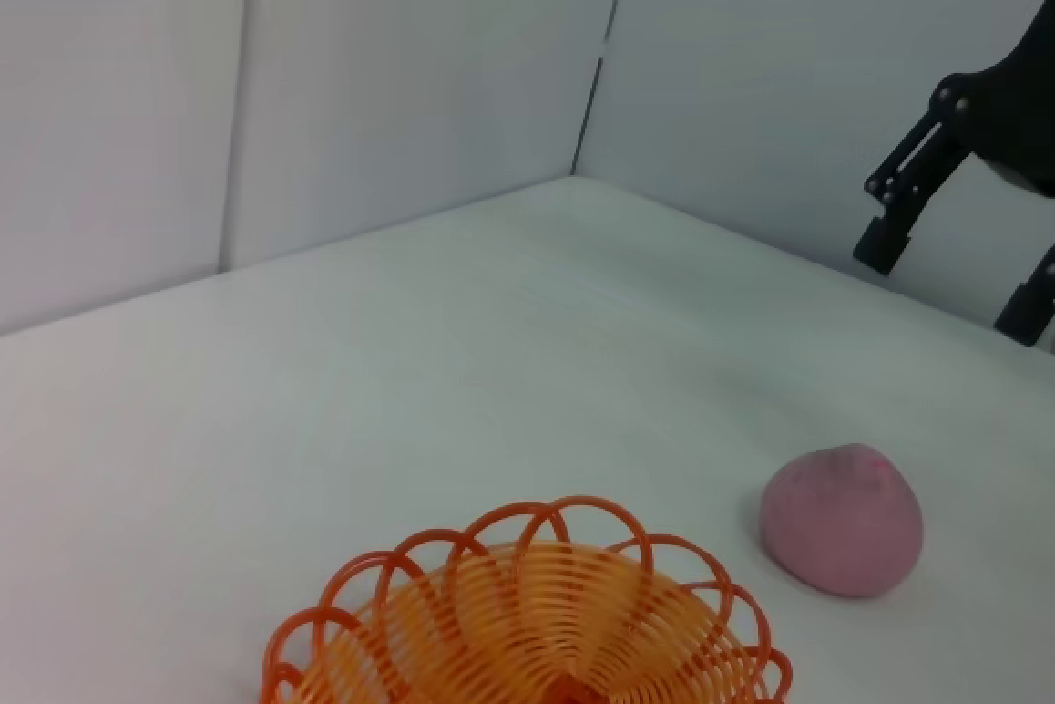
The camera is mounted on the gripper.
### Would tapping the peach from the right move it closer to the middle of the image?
yes

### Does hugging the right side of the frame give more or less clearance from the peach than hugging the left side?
less

